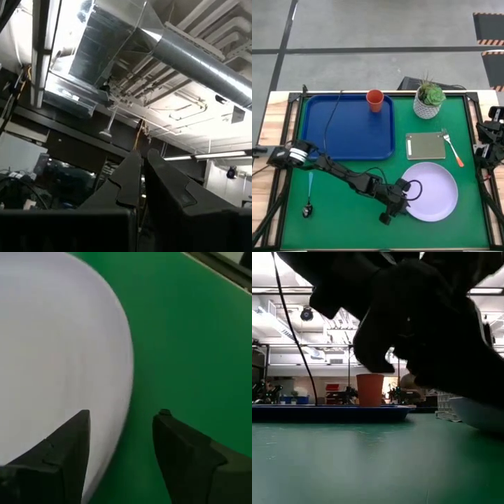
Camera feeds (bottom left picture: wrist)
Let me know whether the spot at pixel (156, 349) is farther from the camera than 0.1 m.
Yep

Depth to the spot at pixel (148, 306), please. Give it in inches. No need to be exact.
8 in

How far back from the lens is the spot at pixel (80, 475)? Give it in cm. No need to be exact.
8 cm

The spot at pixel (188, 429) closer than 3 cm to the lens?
Nope

